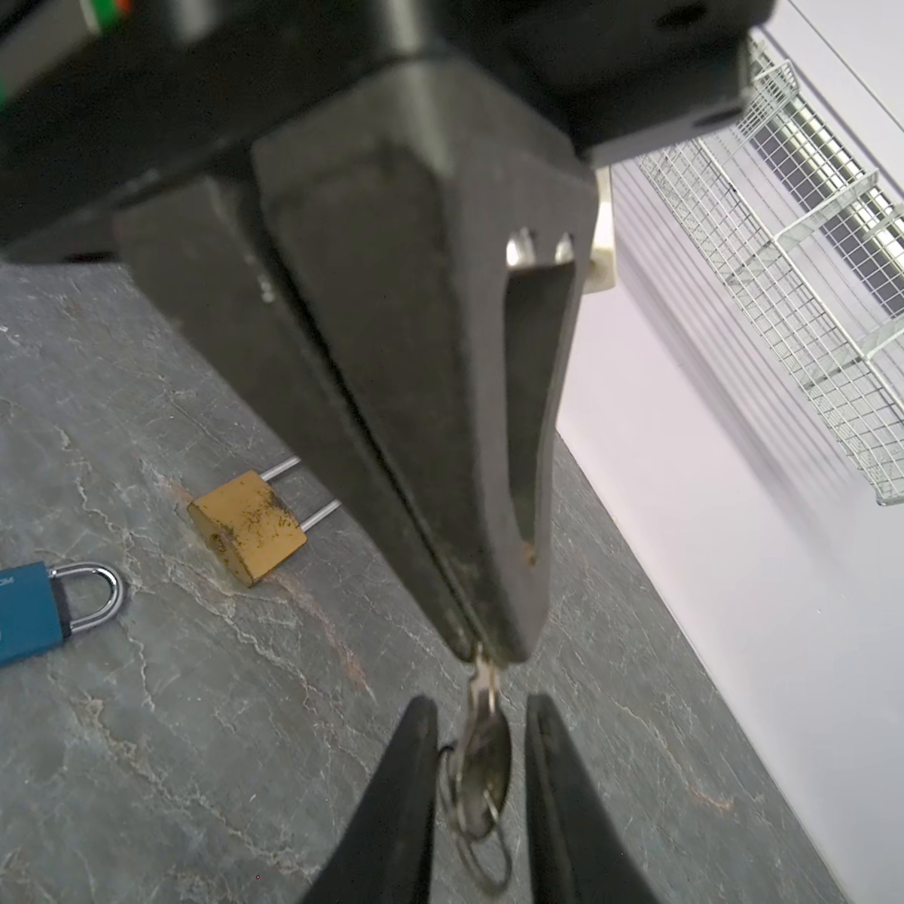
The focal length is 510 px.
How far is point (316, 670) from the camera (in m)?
0.302
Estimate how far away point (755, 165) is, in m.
0.524
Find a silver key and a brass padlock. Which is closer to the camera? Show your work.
Silver key: pixel (487, 752), depth ≈ 8.1 cm
Brass padlock: pixel (250, 532), depth ≈ 30.0 cm
Depths: 8.1 < 30.0
Closer: silver key
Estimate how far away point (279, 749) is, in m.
0.267
